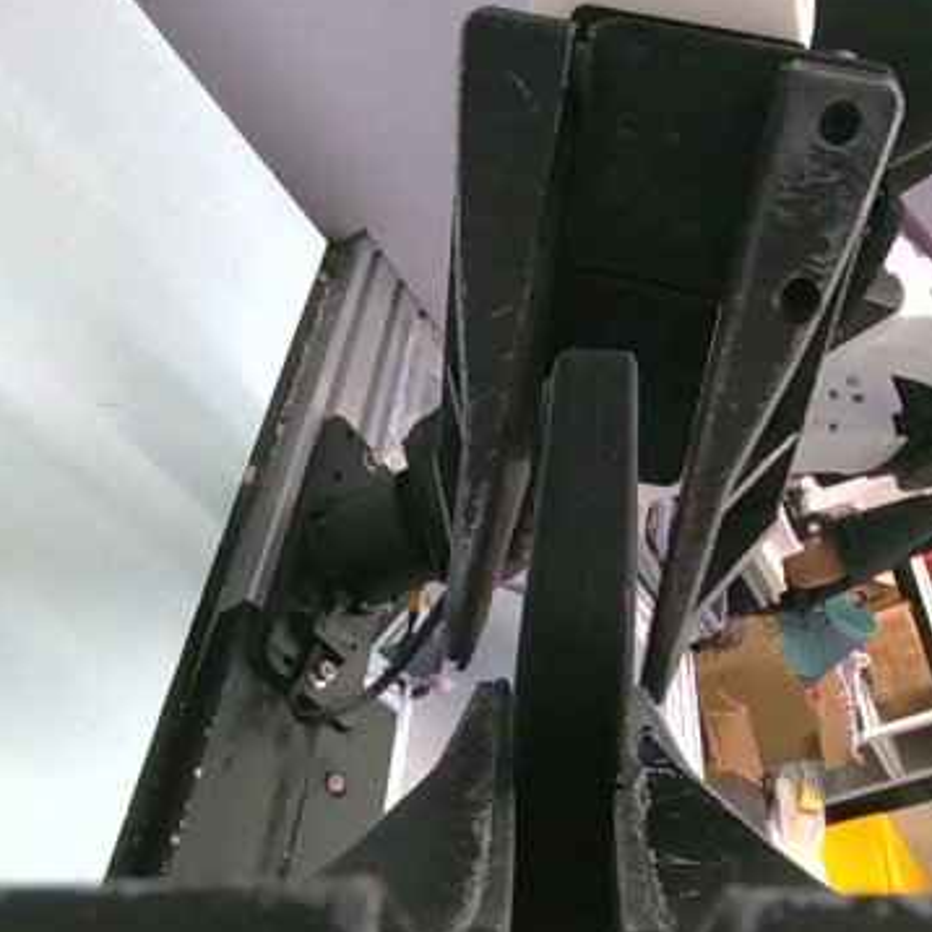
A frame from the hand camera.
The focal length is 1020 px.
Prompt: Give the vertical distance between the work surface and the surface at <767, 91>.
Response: about 0.318 m

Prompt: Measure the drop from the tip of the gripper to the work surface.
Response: about 0.263 m

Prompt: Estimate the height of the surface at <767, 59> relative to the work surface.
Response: about 0.320 m

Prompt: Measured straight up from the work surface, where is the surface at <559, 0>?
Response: about 0.288 m

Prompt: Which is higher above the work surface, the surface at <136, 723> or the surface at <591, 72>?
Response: the surface at <591, 72>

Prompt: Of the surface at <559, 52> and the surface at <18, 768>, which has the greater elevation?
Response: the surface at <559, 52>

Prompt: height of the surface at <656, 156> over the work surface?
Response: about 0.294 m

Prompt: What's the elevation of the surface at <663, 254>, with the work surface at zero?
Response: about 0.287 m

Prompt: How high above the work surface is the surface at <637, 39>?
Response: about 0.299 m

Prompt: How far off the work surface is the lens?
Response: about 0.321 m

